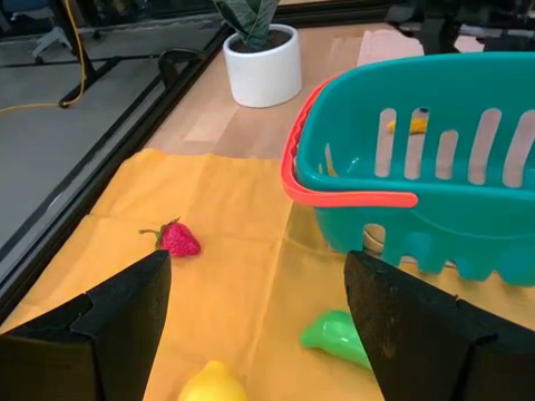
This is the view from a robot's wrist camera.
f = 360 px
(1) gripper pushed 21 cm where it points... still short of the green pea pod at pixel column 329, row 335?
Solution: no
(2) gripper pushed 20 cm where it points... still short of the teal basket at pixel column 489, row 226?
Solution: no
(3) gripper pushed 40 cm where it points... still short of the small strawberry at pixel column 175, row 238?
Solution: no
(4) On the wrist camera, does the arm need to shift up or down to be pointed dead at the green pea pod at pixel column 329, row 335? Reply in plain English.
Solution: Shift down, then it points at the green pea pod at pixel column 329, row 335.
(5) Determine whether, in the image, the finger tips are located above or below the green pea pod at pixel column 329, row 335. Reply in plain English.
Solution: The finger tips appear above the green pea pod at pixel column 329, row 335 in the image.
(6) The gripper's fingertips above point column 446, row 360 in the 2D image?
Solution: Yes.
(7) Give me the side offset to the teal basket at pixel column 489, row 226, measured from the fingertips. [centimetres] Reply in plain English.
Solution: About 12.6 cm to the right, I think.
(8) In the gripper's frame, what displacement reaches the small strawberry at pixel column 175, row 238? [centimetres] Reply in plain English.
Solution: The TCP reaches the small strawberry at pixel column 175, row 238 after a tool-frame translation of 5.4 cm to the left, 7.7 cm down and 18.1 cm forward.
